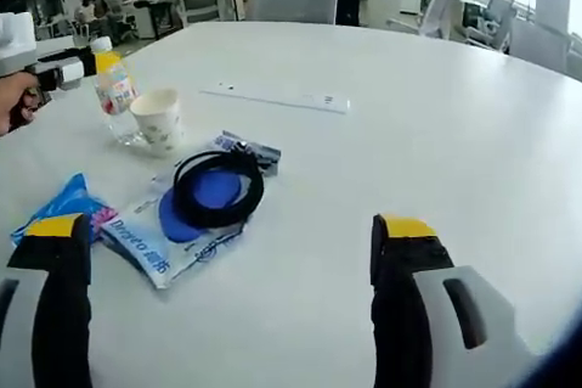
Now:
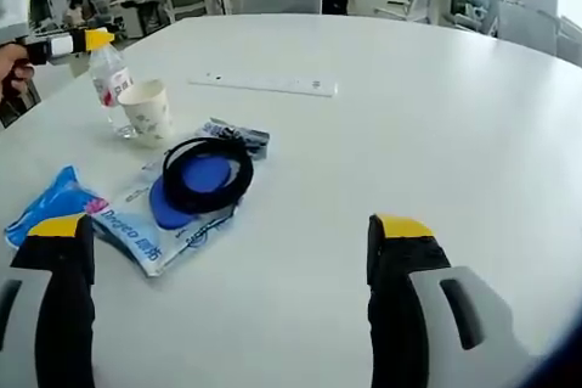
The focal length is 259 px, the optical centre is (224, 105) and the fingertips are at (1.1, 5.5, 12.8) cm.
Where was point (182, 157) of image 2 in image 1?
[193, 170]
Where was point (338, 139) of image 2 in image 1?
[349, 157]
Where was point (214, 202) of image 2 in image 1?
[224, 218]
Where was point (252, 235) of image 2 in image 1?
[261, 250]
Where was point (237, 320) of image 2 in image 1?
[242, 333]
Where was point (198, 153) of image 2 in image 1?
[209, 167]
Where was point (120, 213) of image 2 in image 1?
[129, 224]
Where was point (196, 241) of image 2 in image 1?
[204, 256]
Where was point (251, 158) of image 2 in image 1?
[262, 174]
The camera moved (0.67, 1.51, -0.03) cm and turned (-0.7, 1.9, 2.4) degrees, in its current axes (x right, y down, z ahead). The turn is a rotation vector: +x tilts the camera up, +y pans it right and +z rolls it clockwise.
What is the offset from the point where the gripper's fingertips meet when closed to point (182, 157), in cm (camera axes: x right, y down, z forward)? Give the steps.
Match in image 1: (193, 170)
Lens distortion: too large to triangulate
Depth by eye ≈ 31.9 cm
Right of the camera ≈ -5.3 cm
Down from the camera ≈ 6.5 cm
Offset = (right, down, depth) - fingertips = (-5.3, 6.5, 31.9) - (1.1, 5.5, 12.8) = (-6.4, 1.0, 19.1) cm
Between the fingers? no
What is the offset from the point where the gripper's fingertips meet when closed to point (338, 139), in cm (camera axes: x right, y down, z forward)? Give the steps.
Match in image 1: (349, 157)
Lens distortion: too large to triangulate
Depth by eye ≈ 32.4 cm
Right of the camera ≈ 15.4 cm
Down from the camera ≈ 4.5 cm
Offset = (right, down, depth) - fingertips = (15.4, 4.5, 32.4) - (1.1, 5.5, 12.8) = (14.3, -1.0, 19.6) cm
Between the fingers? no
